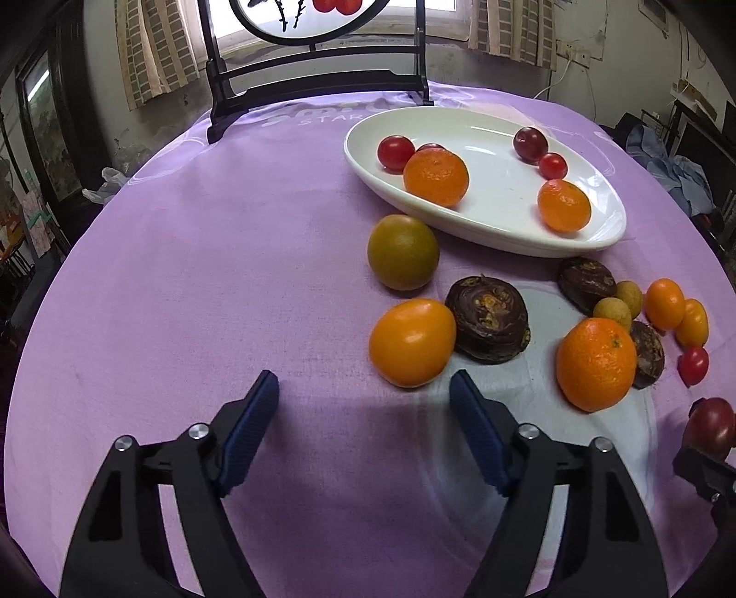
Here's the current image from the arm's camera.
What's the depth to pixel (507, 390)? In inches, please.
4.6in or so.
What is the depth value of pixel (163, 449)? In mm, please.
Depth: 64mm.
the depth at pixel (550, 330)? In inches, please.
It's roughly 5.3in from the lens.
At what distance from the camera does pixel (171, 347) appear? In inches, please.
Approximately 5.5in.
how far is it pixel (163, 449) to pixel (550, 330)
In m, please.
Close to 0.185m.
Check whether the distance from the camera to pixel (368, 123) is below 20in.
yep
